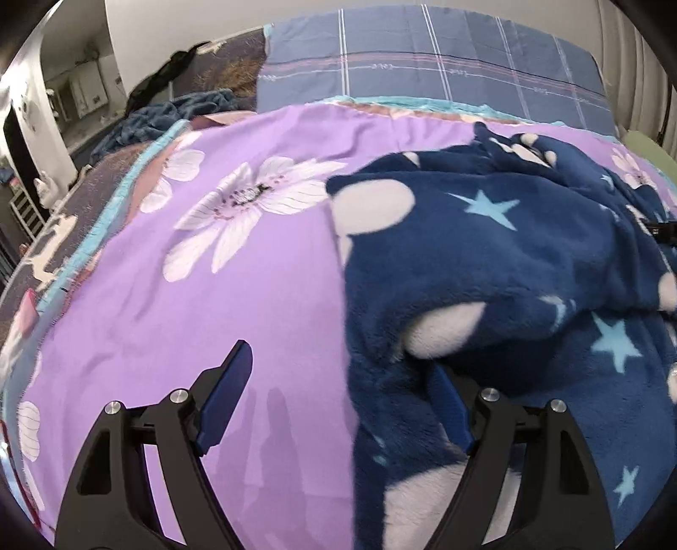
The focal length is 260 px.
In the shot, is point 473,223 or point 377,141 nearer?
point 473,223

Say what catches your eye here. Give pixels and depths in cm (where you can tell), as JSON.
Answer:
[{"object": "fleece garment", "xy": [507, 262]}, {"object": "pillow", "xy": [423, 63], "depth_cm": 58.6}, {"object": "bedspread", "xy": [262, 305], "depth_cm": 17.0}]

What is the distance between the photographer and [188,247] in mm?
259

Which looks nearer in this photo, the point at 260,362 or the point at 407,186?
the point at 260,362

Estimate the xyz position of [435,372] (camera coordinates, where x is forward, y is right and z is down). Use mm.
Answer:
(91, 39, 38)

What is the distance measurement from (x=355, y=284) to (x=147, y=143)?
0.67 m

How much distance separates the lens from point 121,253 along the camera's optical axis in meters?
0.27

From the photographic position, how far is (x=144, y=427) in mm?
54

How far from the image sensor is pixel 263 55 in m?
0.67

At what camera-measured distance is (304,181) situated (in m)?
0.28

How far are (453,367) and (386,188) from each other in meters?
0.13

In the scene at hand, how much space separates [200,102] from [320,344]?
0.94m

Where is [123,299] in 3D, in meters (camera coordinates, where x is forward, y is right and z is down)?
(0.216, -0.231, 0.026)

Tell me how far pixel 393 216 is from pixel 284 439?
14.2 centimetres

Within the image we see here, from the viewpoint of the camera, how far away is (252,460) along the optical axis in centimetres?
10.4

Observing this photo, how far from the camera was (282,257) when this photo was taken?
0.646ft

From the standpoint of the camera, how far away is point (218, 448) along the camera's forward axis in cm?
11.0

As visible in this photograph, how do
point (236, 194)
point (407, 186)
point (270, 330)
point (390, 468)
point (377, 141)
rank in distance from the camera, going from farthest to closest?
point (377, 141)
point (236, 194)
point (407, 186)
point (270, 330)
point (390, 468)
